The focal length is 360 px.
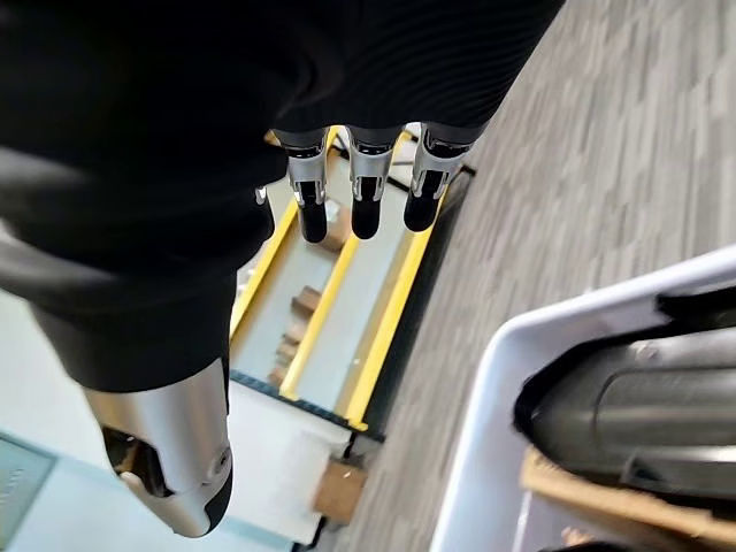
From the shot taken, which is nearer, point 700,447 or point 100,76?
point 100,76

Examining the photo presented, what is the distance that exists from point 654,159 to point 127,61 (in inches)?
50.08

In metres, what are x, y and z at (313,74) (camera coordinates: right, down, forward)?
(-0.006, -0.037, 0.062)

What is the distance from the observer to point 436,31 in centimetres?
6.7

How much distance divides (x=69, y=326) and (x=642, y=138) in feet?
4.50

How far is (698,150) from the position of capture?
848 millimetres

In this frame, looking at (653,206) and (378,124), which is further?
(653,206)

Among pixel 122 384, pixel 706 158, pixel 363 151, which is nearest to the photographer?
pixel 122 384

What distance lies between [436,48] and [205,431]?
0.10 m

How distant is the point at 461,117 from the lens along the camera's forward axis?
0.10 m

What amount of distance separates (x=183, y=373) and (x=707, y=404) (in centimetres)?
28.1

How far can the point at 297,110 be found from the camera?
8.5 cm

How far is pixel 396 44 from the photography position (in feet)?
0.23

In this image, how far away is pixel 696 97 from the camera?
2.952ft

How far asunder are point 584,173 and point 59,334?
1.47 meters

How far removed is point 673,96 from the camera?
0.97 meters

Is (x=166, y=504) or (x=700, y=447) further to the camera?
(x=700, y=447)

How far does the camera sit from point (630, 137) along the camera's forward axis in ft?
3.50

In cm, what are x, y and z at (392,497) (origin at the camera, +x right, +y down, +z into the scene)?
(17.6, 85.3, 152.4)

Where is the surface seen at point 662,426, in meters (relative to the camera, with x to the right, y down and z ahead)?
(0.196, 0.083, 0.227)

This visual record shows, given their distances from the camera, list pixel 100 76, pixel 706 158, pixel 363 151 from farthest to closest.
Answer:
pixel 706 158 > pixel 363 151 > pixel 100 76

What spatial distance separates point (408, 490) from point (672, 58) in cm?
165.9

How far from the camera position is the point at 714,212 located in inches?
30.10
